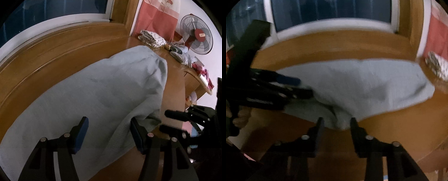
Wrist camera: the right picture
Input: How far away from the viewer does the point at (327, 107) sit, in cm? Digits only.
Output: 19.3
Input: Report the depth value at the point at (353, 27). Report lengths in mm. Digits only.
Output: 404
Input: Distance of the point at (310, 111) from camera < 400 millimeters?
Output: yes
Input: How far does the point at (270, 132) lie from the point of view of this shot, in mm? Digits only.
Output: 158
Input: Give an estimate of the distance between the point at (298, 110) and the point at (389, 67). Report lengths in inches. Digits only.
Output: 11.7
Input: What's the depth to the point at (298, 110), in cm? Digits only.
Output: 19.2
